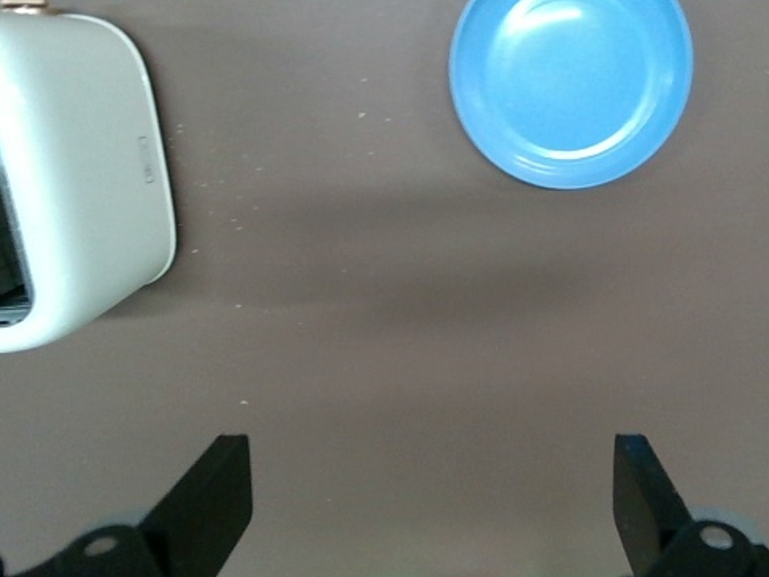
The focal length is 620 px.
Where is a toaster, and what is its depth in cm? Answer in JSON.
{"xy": [67, 221], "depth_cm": 39.7}
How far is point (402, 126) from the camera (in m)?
0.54
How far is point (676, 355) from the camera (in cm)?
59.3
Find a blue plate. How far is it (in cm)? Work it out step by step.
Location: (569, 67)
Endpoints: (450, 65), (691, 65)
Size in the image = 691 - 450 = 241 px
True size ≈ 20.0 cm
Distance = focal length × true size / size in the image = 620 × 20.0 / 241 = 51.5 cm
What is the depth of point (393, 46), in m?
0.52
